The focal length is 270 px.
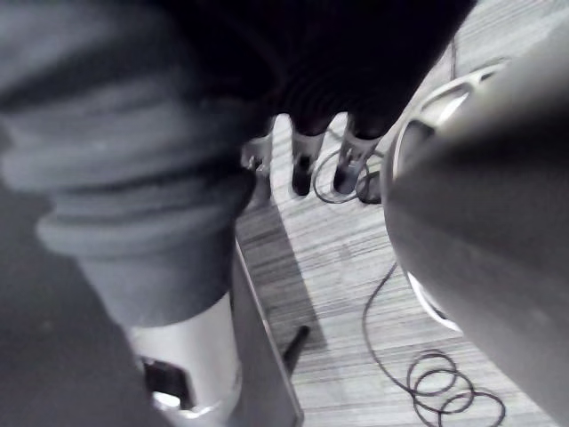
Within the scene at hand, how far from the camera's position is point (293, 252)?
63.0 centimetres

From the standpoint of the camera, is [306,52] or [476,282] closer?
[306,52]

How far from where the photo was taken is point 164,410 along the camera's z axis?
62mm

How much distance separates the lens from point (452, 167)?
123 millimetres

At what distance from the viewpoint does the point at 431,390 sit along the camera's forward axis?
1.868ft

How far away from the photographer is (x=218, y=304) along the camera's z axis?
0.210 feet

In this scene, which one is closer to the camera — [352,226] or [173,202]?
[173,202]

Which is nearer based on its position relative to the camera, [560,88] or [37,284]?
[560,88]

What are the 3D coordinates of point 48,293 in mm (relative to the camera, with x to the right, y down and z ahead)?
(-159, 50, 184)

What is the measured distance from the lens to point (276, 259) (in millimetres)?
647

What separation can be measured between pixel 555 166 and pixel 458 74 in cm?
53.4

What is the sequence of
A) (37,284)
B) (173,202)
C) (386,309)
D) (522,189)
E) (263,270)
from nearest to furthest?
(173,202)
(522,189)
(37,284)
(386,309)
(263,270)

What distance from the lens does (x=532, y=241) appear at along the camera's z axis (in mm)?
80

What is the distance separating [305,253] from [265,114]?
56.8 centimetres

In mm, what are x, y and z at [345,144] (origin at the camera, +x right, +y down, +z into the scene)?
(36, -42, 146)

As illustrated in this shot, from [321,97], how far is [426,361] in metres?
0.66

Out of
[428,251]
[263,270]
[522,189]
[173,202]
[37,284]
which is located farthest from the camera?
[263,270]

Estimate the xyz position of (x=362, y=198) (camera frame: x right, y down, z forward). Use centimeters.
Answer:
(17.4, -4.7, 55.5)

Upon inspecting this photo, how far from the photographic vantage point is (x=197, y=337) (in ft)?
0.20

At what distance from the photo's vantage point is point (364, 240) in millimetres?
574

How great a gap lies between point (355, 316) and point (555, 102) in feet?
1.90

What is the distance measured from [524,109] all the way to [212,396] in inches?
5.40

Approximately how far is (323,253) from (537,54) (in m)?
0.51
